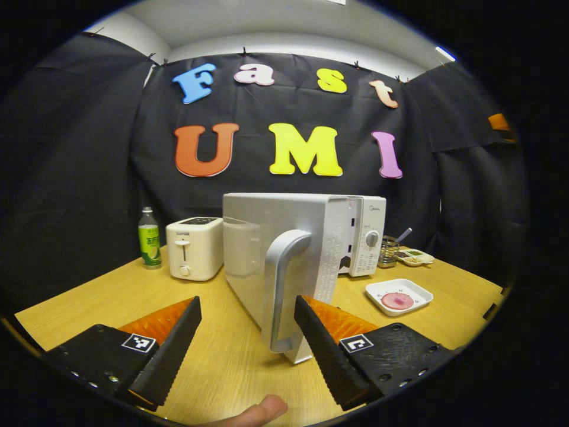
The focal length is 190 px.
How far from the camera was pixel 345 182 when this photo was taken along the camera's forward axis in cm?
83.6

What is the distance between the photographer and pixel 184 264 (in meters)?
0.38

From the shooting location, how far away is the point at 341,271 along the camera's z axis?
481mm

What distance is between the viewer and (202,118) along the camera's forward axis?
29.11 inches

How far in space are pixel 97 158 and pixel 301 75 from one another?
3.809 feet

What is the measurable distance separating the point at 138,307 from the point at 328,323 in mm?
355

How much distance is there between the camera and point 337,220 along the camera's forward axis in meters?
0.15

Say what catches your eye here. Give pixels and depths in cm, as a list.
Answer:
- bench [125, 296]: 25.6 cm
- microwave door [255, 249]: 24.3 cm

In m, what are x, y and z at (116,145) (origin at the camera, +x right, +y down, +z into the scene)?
(-0.773, -0.384, 0.574)

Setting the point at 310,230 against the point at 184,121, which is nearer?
the point at 310,230

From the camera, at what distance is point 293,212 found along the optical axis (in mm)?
172

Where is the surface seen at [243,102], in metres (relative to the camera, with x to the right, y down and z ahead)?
(-0.175, -0.617, 0.766)

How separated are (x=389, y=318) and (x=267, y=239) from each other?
30.6 cm

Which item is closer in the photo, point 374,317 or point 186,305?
point 186,305

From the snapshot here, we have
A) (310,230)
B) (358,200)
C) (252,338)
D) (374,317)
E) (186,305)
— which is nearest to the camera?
(186,305)

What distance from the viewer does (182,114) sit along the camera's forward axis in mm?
719

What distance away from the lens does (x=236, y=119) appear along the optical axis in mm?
765

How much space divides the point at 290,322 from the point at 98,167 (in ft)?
3.10
